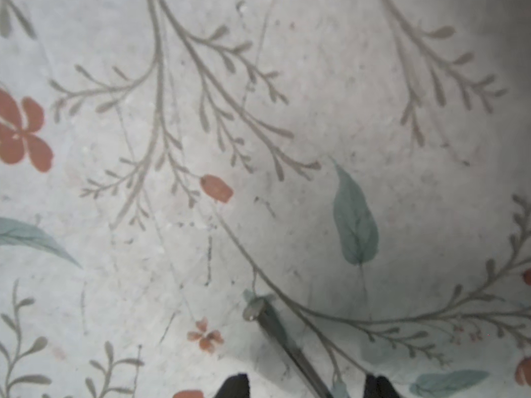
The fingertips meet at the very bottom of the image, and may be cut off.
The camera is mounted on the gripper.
The off-center distance of the single nail at pixel (296, 354) from the gripper centerline is 0.5 centimeters left.
Counting only the direction the gripper points, the single nail at pixel (296, 354) is ahead of the jaw tips by 1.2 centimeters.
